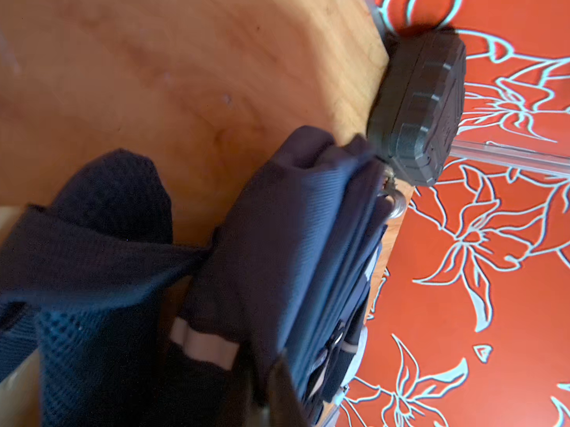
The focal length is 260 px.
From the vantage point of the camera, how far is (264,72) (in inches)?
6.82

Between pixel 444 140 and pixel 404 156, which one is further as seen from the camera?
pixel 444 140

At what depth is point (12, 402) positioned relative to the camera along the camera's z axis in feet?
0.365

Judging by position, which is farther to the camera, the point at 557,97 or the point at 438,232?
the point at 438,232

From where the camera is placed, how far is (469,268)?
0.737 metres

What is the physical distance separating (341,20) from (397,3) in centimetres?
11.6

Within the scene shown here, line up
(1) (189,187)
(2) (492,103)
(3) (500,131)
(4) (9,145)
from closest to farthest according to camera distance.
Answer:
(4) (9,145)
(1) (189,187)
(2) (492,103)
(3) (500,131)

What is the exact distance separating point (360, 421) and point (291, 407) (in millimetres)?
1003

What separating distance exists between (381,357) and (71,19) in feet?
3.151

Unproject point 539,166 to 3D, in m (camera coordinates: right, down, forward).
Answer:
(0.571, -0.100, 0.658)

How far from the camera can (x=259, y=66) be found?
16.8 centimetres

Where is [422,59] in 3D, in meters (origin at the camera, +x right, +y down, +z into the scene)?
(0.152, -0.162, 0.307)

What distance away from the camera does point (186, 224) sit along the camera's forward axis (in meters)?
0.160

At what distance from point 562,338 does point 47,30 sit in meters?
0.942

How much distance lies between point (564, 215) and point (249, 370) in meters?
0.850

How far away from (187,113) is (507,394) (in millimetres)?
915

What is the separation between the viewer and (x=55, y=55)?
0.086 metres

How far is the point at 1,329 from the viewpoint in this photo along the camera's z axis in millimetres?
93

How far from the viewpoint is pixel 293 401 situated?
0.068 m

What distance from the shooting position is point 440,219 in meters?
0.774

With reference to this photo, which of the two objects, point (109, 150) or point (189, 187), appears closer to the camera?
point (109, 150)

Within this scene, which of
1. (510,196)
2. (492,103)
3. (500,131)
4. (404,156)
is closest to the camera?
(404,156)

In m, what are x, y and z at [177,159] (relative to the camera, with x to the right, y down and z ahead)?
(-0.060, -0.029, 0.141)
